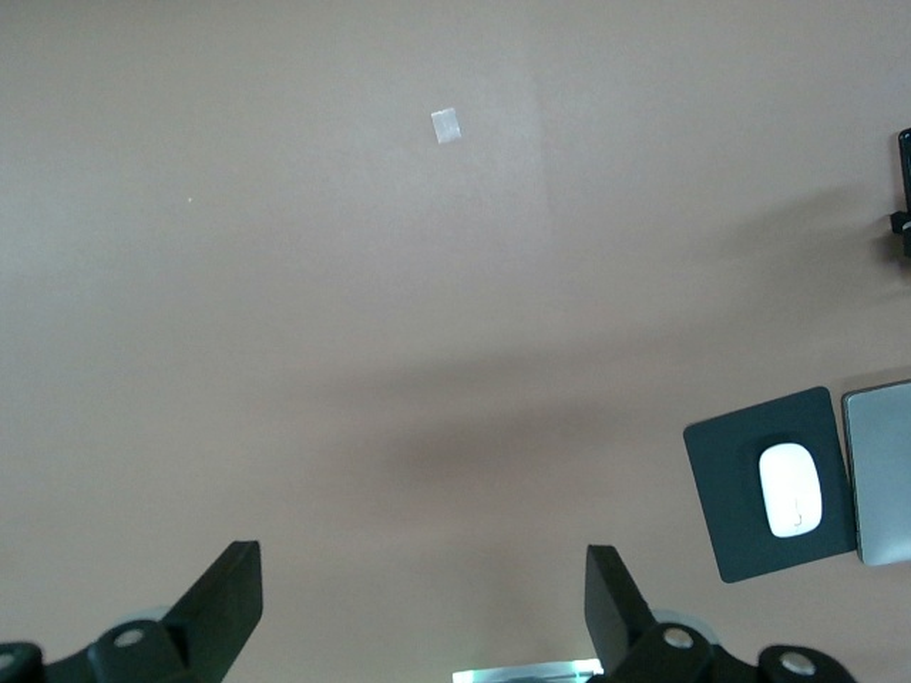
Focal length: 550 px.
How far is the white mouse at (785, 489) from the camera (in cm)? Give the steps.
True span: about 5.9 cm
Edges: (764, 494), (818, 483)
Span in the image = sqrt((818 - 764)^2 + (494 - 483)^2) = 55 px
Depth = focal length * true span / span in the image = 550 * 5.9 / 55 = 59.0 cm
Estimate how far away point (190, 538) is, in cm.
65.7
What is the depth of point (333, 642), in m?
0.678
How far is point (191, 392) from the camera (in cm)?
61.9
